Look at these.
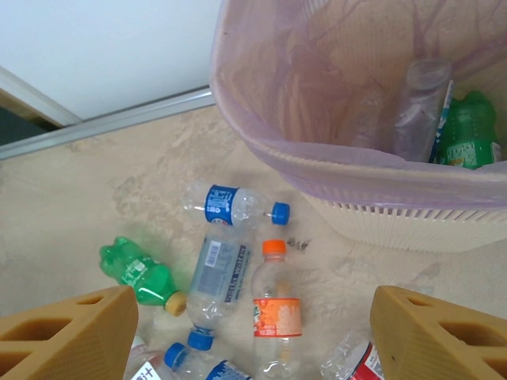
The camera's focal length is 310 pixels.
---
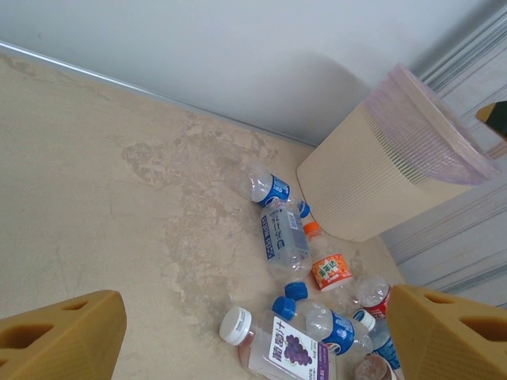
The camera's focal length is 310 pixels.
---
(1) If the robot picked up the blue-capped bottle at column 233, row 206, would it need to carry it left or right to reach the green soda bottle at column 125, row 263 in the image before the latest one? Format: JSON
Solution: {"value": "left"}
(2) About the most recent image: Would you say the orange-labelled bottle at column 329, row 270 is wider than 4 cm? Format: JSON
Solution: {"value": true}
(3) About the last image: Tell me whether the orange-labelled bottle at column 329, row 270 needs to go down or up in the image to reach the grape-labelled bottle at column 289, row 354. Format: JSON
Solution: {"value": "down"}
